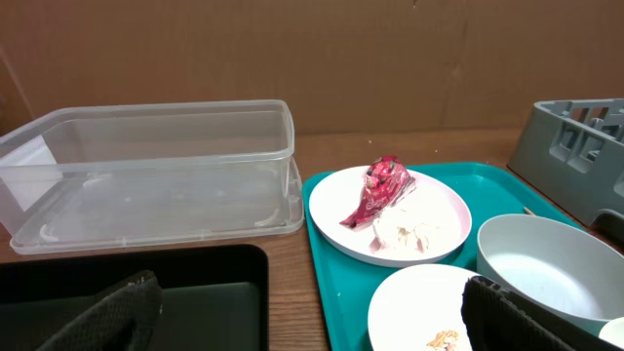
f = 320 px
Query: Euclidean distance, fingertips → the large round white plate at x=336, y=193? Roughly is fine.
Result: 13 in
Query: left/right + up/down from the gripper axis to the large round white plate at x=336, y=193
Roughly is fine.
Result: 1 in right; 5 in down
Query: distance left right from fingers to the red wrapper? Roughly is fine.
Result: 4 in right
